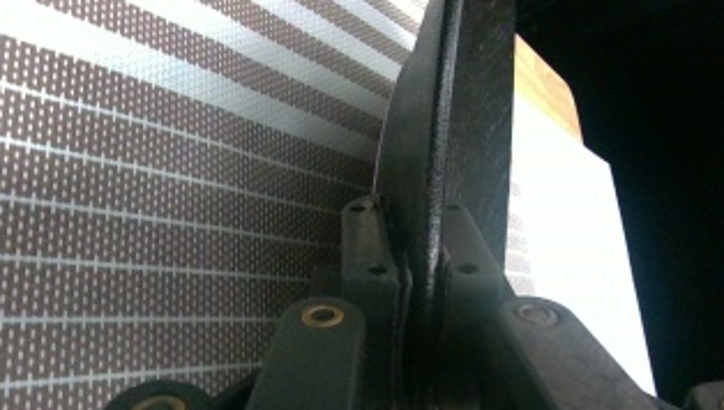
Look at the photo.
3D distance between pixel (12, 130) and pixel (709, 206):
122.9 cm
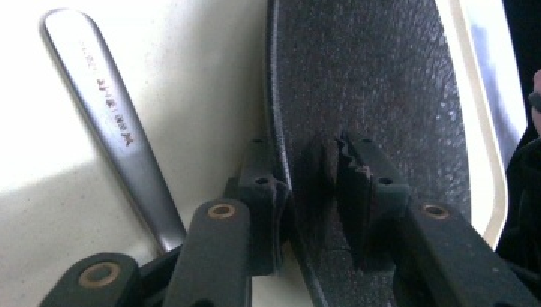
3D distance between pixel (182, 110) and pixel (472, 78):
27.4 cm
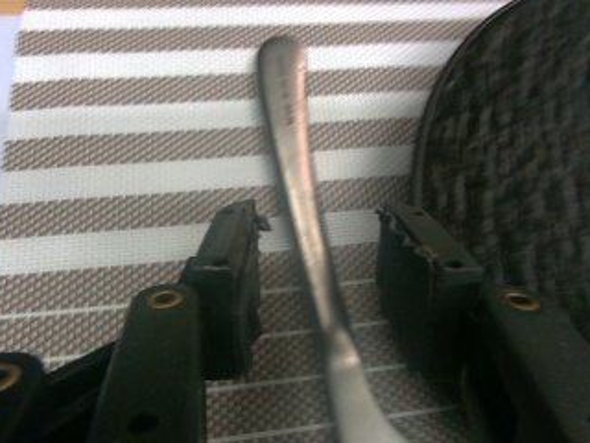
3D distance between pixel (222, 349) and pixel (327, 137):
8.7 cm
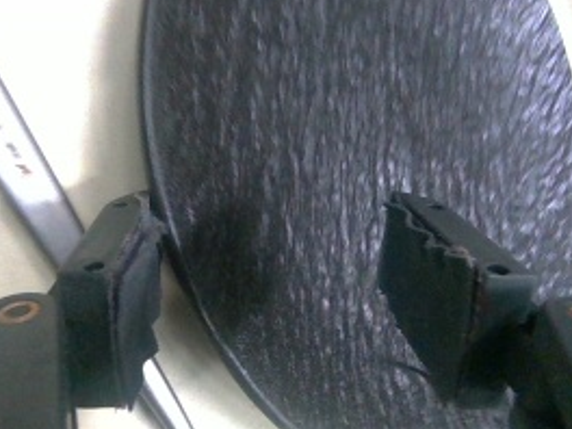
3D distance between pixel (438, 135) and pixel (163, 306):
12.6 cm
